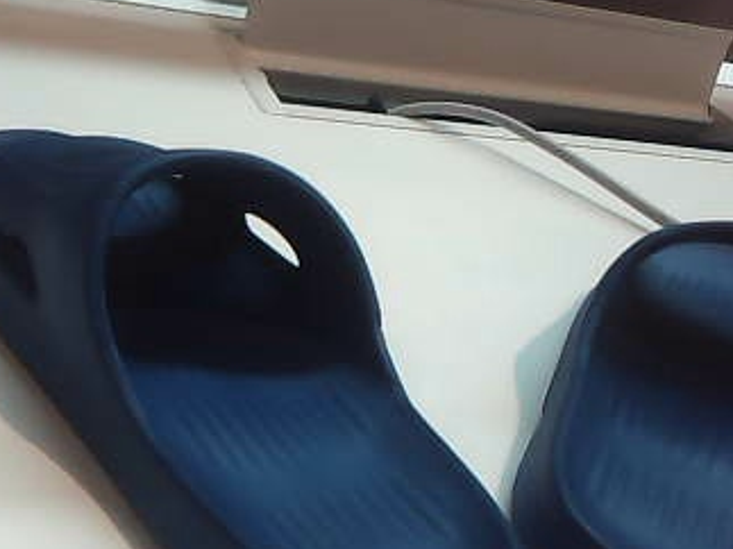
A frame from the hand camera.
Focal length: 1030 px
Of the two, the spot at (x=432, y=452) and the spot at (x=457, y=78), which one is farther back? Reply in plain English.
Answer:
Between the spot at (x=432, y=452) and the spot at (x=457, y=78), the greater distance from the camera belongs to the spot at (x=457, y=78).
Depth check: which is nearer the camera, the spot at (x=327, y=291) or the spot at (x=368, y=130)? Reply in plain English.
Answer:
Comparing the spot at (x=327, y=291) with the spot at (x=368, y=130), the nearer to the camera is the spot at (x=327, y=291).
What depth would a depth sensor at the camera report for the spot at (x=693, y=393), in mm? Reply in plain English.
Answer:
The estimated depth of the spot at (x=693, y=393) from the camera is 392 mm.
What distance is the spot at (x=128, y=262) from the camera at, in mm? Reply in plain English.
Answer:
Seen from the camera, the spot at (x=128, y=262) lies at a depth of 350 mm.
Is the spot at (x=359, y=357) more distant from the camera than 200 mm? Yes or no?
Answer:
yes
